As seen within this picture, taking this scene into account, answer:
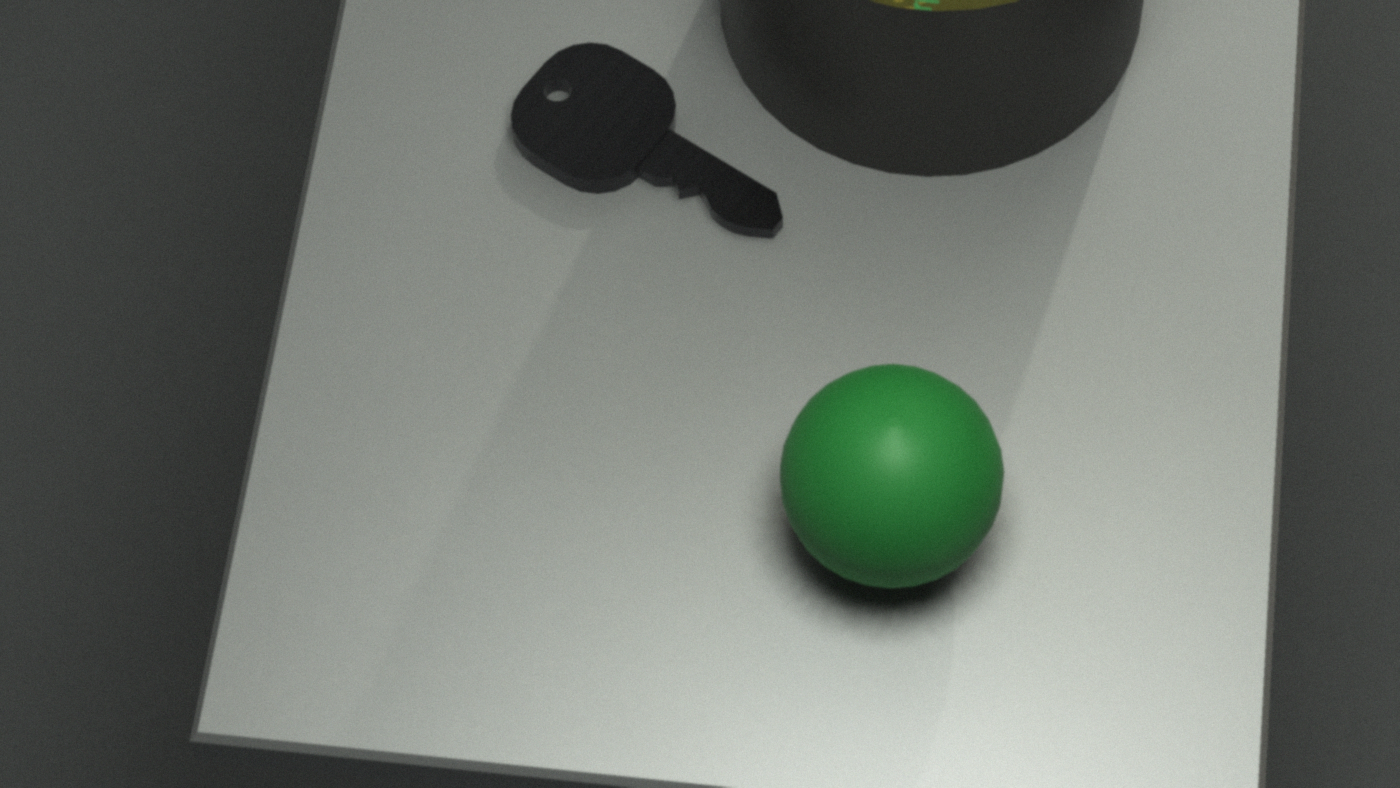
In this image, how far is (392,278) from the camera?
1.655ft

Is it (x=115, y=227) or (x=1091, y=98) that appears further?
(x=115, y=227)

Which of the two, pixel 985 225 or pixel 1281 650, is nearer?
pixel 985 225

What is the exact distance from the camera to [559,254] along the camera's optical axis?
0.506 meters

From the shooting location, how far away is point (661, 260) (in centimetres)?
50.5

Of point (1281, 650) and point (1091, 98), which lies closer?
point (1091, 98)

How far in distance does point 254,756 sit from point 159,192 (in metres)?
0.223

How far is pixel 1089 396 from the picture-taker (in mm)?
493

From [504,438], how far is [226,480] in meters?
0.167

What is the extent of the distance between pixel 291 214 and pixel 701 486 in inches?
8.12

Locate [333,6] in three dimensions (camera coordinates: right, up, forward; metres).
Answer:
(-0.069, 0.073, 0.697)

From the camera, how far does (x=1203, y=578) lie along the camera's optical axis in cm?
48.0

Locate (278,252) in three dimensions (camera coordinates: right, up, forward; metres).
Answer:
(-0.077, 0.026, 0.671)

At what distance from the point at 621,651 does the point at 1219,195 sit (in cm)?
10.6

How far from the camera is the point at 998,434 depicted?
1.609ft

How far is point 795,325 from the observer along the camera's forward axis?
0.499 metres

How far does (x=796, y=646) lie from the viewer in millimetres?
476
